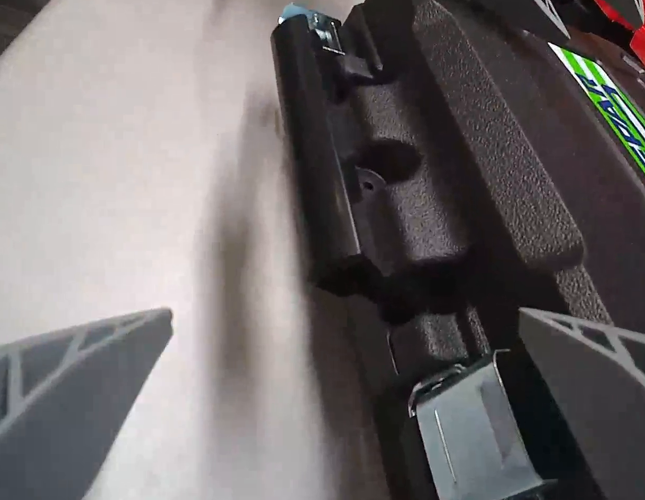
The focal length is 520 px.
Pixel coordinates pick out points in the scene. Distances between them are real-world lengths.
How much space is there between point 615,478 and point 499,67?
157 mm

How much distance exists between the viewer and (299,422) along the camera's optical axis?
7.82 inches

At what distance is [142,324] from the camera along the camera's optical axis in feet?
0.346

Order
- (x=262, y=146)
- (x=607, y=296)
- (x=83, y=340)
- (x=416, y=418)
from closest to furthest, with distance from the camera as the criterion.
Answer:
(x=83, y=340) < (x=607, y=296) < (x=416, y=418) < (x=262, y=146)

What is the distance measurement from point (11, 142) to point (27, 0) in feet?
5.679

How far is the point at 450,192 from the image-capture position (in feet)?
0.565

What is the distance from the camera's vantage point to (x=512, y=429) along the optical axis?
0.416 feet

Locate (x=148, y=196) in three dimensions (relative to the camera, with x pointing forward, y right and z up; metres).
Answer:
(0.229, -0.078, 0.023)

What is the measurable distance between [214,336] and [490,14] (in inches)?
7.52

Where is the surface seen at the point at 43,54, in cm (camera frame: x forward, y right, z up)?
(25.0, -14.6, 9.9)

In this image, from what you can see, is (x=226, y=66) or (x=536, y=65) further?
(x=226, y=66)

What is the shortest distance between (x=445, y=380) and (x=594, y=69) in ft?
0.631

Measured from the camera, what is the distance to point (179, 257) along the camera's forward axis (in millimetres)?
217

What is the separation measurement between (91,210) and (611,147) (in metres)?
0.211

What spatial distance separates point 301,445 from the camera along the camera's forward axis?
0.634 ft

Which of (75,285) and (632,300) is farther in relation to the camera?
(75,285)

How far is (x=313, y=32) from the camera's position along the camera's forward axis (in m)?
0.219

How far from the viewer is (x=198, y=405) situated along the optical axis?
0.187m

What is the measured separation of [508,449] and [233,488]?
0.095m

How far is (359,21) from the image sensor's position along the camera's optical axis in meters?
0.246

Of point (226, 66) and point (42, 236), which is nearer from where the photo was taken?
point (42, 236)

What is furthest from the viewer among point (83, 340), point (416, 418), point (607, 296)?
point (416, 418)

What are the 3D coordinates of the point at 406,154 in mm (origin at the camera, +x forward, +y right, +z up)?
(187, 31, 35)
